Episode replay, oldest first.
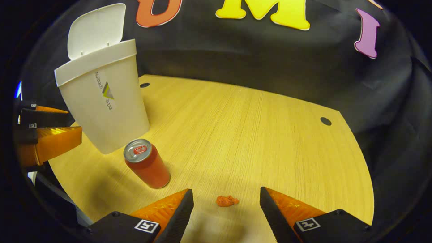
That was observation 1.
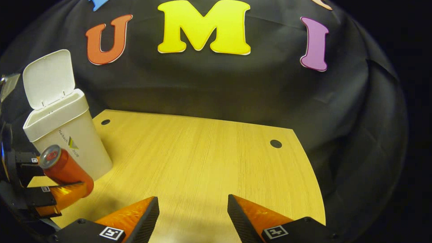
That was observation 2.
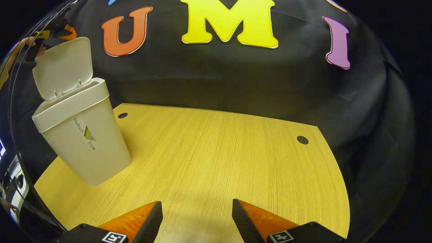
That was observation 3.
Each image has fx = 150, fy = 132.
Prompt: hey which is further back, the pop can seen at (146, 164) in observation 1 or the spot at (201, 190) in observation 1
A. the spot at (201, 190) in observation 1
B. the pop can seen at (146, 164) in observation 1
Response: A. the spot at (201, 190) in observation 1

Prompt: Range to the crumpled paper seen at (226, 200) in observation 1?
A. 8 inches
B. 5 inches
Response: A. 8 inches

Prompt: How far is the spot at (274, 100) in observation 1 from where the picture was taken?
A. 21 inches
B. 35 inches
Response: A. 21 inches

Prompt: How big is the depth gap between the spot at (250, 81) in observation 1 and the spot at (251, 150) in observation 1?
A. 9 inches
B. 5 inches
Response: A. 9 inches

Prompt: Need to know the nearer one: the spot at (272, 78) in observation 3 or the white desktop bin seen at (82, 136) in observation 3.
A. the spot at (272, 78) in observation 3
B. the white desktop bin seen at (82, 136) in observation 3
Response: B. the white desktop bin seen at (82, 136) in observation 3

